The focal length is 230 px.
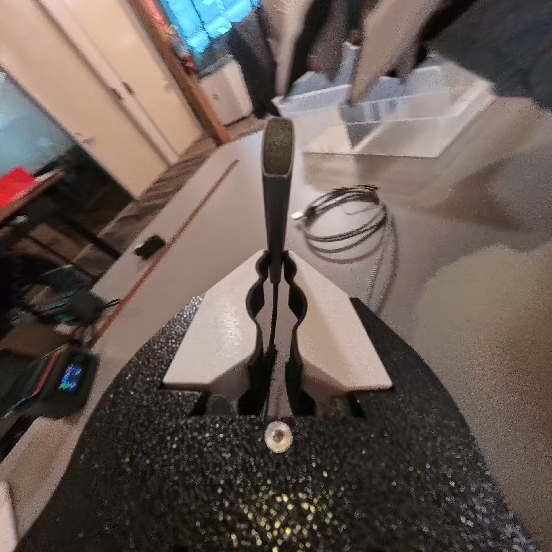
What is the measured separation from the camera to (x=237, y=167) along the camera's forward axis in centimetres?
59.4

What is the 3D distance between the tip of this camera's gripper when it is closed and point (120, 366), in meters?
0.292

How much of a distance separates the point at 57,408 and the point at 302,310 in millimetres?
350

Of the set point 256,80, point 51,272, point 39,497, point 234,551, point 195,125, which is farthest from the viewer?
point 195,125

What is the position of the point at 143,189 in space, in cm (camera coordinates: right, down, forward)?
(-219.3, -142.8, 382.8)

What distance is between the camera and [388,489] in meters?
0.043

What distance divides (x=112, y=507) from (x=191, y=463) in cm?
1.3

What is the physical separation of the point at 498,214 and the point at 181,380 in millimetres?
292

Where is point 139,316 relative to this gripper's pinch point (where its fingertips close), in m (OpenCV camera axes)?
(-0.214, 0.079, 0.211)

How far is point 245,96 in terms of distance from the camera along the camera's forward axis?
12.691ft

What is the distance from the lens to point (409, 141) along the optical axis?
12.02 inches

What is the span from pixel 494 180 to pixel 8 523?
59.8 centimetres

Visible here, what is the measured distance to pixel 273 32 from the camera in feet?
4.880

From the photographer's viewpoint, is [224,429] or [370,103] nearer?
[224,429]

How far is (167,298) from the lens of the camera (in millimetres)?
360

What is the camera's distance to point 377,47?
0.102 meters

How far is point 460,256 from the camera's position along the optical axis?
0.207 meters

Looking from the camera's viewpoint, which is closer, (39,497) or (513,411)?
(513,411)

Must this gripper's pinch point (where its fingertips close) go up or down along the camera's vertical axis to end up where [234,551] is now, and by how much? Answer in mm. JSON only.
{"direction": "down", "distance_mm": 59}

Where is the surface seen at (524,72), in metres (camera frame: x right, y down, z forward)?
(0.182, -0.149, 0.169)

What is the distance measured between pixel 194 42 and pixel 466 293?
6020mm

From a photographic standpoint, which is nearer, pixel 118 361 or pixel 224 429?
pixel 224 429

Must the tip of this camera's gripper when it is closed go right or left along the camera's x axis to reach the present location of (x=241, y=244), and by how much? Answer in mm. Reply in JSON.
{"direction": "left", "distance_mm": 55}

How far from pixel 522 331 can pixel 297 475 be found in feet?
0.649

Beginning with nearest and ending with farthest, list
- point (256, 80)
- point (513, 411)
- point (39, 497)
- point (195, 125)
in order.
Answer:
point (513, 411) < point (39, 497) < point (256, 80) < point (195, 125)

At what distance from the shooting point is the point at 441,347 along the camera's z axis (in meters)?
0.171

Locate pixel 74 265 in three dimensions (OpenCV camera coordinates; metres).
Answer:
(-1.911, -0.099, 2.191)
